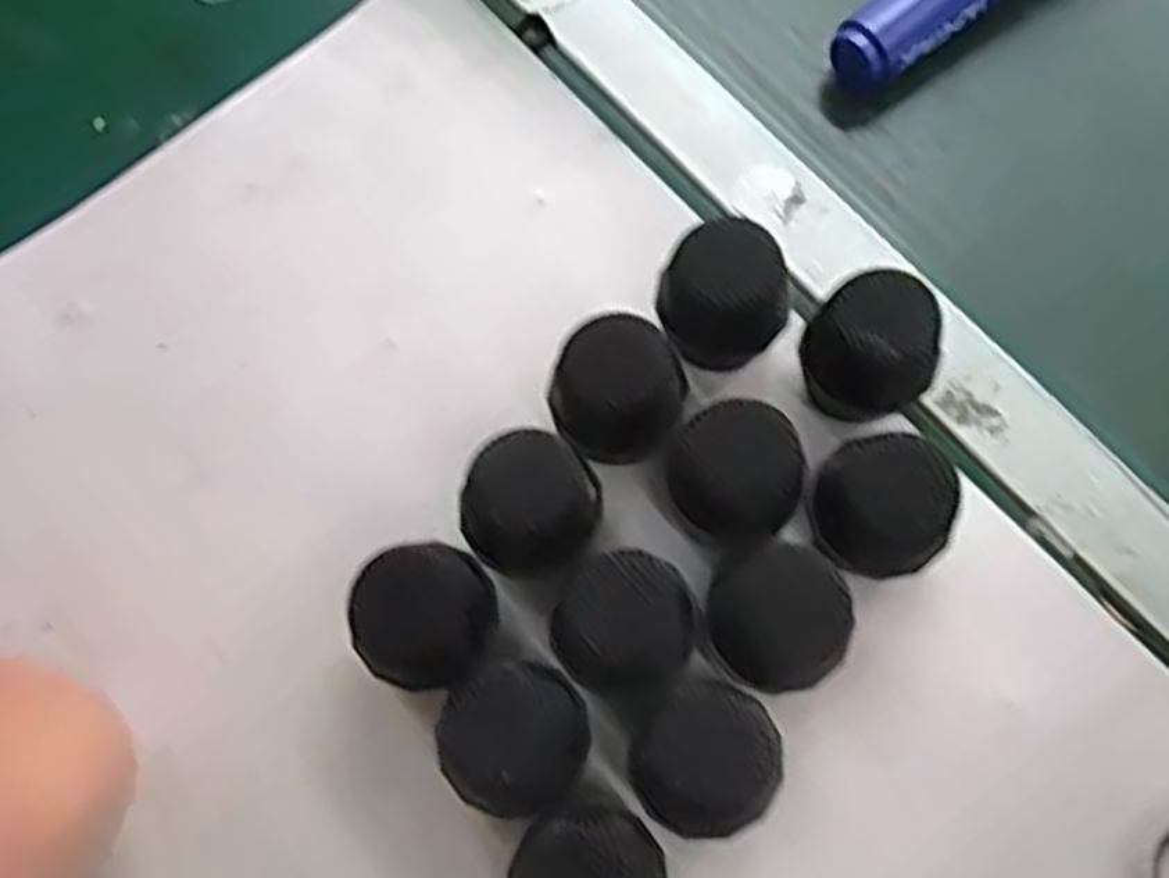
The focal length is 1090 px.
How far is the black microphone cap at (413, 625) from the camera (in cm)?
36.8
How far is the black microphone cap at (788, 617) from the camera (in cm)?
37.3
